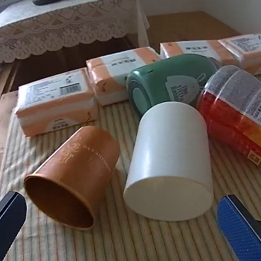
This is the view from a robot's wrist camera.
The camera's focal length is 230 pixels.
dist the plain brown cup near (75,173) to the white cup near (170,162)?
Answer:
7.4 cm
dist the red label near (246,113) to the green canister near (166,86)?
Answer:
9.1 cm
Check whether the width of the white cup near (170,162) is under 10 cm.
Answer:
Yes
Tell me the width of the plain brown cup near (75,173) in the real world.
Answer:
5.8 cm
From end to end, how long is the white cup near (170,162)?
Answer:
11.2 cm
